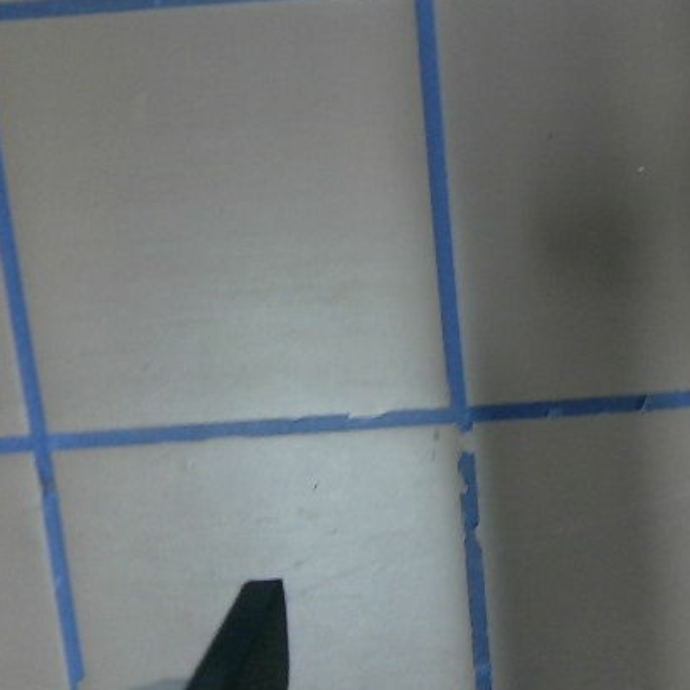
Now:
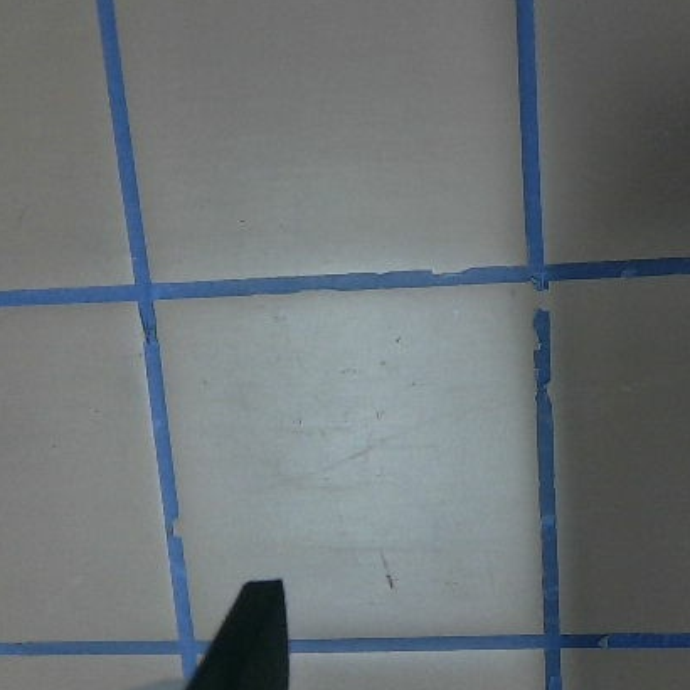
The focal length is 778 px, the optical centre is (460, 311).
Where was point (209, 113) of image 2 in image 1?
[108, 256]
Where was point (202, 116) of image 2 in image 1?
[101, 260]
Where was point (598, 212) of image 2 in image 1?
[520, 351]
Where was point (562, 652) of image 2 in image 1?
out of view
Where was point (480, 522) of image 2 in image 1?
[408, 675]
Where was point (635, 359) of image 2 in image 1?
[564, 500]
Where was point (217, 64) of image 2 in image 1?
[116, 206]
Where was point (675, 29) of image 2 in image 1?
[592, 166]
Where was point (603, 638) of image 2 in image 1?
out of view
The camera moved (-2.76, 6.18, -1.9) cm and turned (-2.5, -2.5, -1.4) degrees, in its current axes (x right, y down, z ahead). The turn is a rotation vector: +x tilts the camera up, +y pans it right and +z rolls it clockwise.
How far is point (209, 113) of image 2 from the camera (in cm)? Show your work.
Match in image 1: (108, 256)
Lens distortion: small
Corrected for the turn = (108, 256) rotated by (2.5, 2.5, 1.4) degrees = (149, 215)
Disparity in y = 215 − 113 = 102 px
Pixels from centre = 215 − 311 = -96 px
Depth = (focal length × move down − pixels from centre × move ahead) ÷ disparity = (778 × 6.18 − (-96) × (-1.9)) ÷ 102 = (4808.04 − 182.4) ÷ 102 = 4625.64 ÷ 102 = 45.3 cm
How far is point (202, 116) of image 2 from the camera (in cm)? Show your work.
Match in image 1: (101, 260)
Lens distortion: small
Corrected for the turn = (101, 260) rotated by (2.5, 2.5, 1.4) degrees = (142, 219)
Disparity in y = 219 − 116 = 103 px
Pixels from centre = 219 − 311 = -92 px
Depth = (focal length × move down − pixels from centre × move ahead) ÷ disparity = (778 × 6.18 − (-92) × (-1.9)) ÷ 103 = (4808.04 − 174.8) ÷ 103 = 4633.24 ÷ 103 = 45.0 cm
